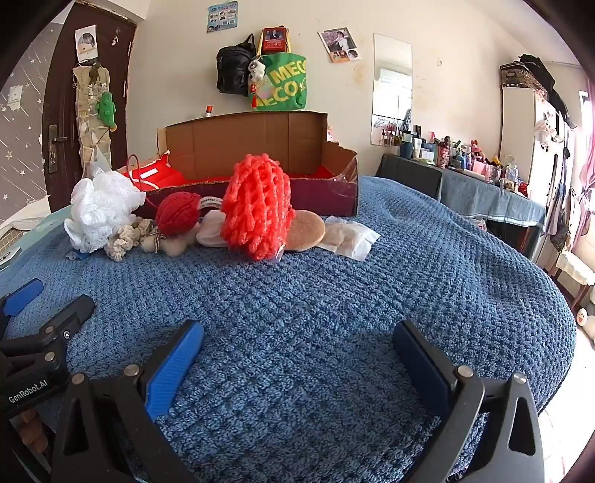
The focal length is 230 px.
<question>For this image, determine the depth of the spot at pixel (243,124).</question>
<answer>15.9 inches</answer>
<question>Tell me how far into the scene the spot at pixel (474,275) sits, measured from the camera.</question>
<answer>5.9 inches</answer>
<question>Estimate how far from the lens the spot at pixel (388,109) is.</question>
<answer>47.1 inches</answer>
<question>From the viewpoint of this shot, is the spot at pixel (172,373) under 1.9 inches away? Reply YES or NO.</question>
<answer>NO</answer>
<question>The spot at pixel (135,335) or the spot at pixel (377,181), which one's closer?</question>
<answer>the spot at pixel (135,335)</answer>
